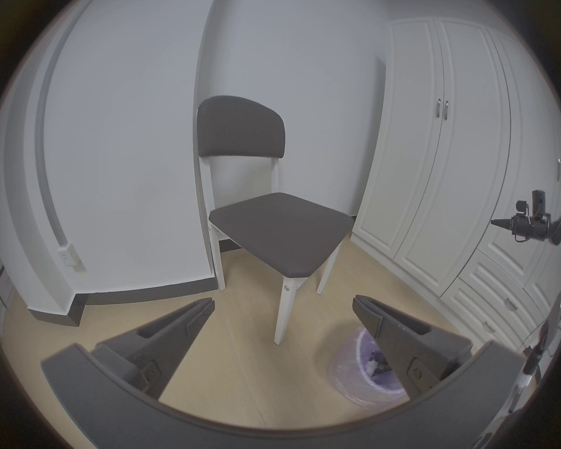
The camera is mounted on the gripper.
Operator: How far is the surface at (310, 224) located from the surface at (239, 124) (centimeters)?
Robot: The surface at (239, 124) lies at a distance from the surface at (310, 224) of about 39.4 cm.
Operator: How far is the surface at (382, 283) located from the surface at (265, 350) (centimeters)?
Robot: The surface at (265, 350) lies at a distance from the surface at (382, 283) of about 77.0 cm.
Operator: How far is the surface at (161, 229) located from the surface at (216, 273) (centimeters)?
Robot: The surface at (216, 273) lies at a distance from the surface at (161, 229) of about 29.8 cm.
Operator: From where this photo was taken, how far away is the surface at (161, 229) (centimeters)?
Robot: In camera coordinates, the surface at (161, 229) has a depth of 45.0 cm.
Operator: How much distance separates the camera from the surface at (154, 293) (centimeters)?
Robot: Looking through the camera, the surface at (154, 293) is about 52.9 cm away.
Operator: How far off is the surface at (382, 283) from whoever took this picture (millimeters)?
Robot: Along the camera's viewing axis, the surface at (382, 283) is 797 mm out.
